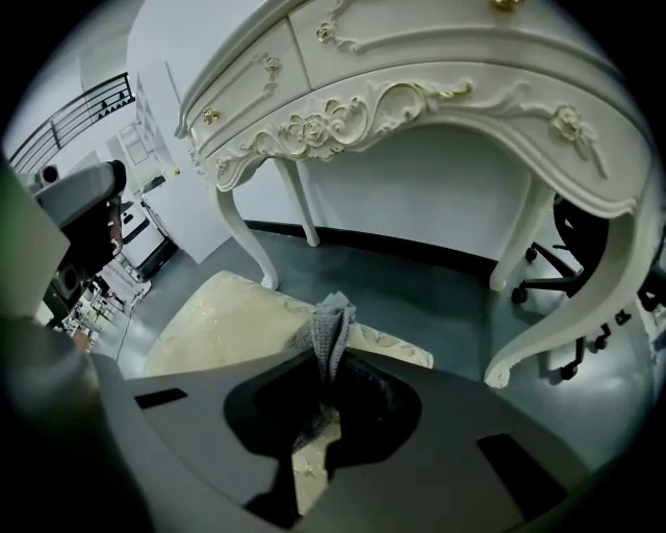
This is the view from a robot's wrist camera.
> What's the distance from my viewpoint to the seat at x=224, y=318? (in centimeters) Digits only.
15.9
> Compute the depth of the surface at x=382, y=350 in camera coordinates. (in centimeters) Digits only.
11.3
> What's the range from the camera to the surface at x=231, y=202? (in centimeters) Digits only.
45.8
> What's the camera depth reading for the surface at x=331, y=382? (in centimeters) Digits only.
9.5
